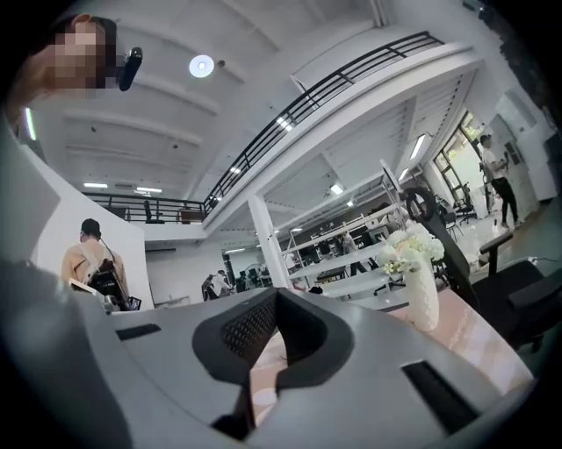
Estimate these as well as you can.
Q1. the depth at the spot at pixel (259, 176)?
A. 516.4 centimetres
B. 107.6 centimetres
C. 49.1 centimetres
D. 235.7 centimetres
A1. D

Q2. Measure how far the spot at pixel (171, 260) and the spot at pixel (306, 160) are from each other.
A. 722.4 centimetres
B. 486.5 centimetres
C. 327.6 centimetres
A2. B

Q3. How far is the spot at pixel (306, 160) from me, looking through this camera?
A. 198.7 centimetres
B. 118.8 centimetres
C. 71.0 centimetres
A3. A

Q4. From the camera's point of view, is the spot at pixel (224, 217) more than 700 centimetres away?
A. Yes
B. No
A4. B

